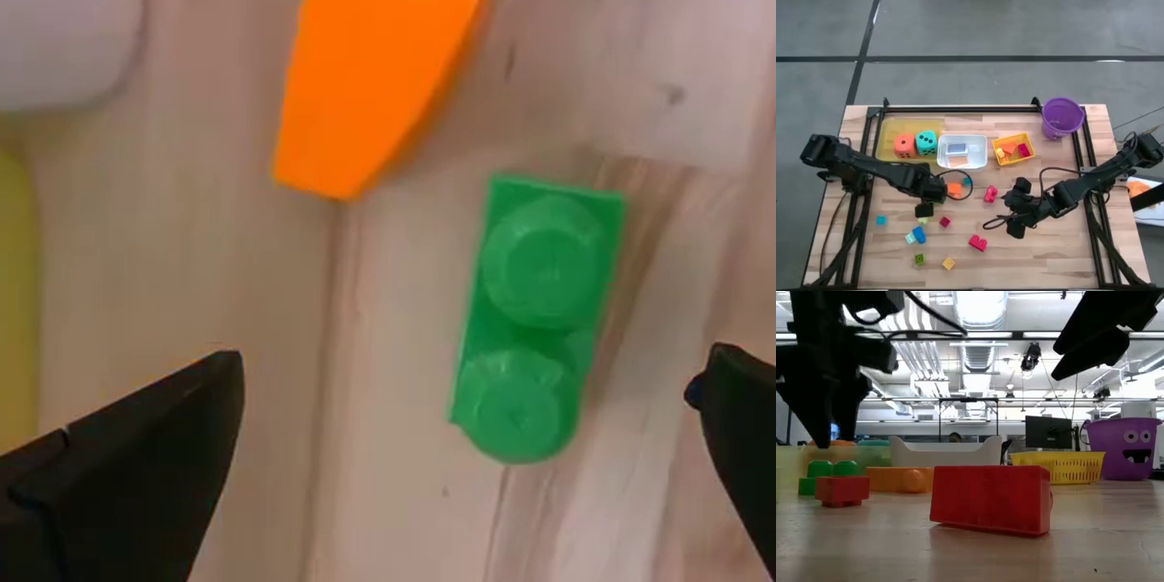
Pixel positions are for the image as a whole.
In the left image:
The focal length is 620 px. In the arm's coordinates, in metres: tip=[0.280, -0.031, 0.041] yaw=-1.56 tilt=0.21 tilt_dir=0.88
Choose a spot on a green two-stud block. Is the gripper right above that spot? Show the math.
Green two-stud block: pixel (534, 320)
Going straight down, the gripper lands at: (480, 325)
Offset right in the image ≈ 0.011 m
Offset up in the image ≈ 0.004 m
Image right, in the arm's axes = (cos(yaw), sin(yaw)) = (cos(-1.56), sin(-1.56)) = (0.011, -1.000)
Image up, in the arm's axes = (-sin(yaw), cos(yaw)) = (1.000, 0.011)
Move = offset right * image right + offset up * image up = 0.011 * (0.011, -1.000) + 0.004 * (1.000, 0.011) = (0.004, -0.011) m
Target = tip + move = (0.280, -0.031) + (0.004, -0.011) = (0.284, -0.042) m
Distance to move = sqrt(0.004^2 + (-0.011)^2) = 0.012 m
Lined up (within 0.02 m)? 0.012 < 0.02, so yes
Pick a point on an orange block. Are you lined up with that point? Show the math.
Orange block: pixel (367, 46)
Going straight down, the gripper lands at: (480, 325)
Offset right in the image ≈ -0.024 m
Offset up in the image ≈ 0.058 m
Image right, in the arm's axes = (cos(yaw), sin(yaw)) = (cos(-1.56), sin(-1.56)) = (0.011, -1.000)
Image up, in the arm's axes = (-sin(yaw), cos(yaw)) = (1.000, 0.011)
Move = offset right * image right + offset up * image up = -0.024 * (0.011, -1.000) + 0.058 * (1.000, 0.011) = (0.058, 0.025) m
Target = tip + move = (0.280, -0.031) + (0.058, 0.025) = (0.338, -0.006) m
Distance to move = sqrt(0.058^2 + 0.025^2) = 0.063 m
Lined up (within 0.02 m)? 0.063 >= 0.02, so no
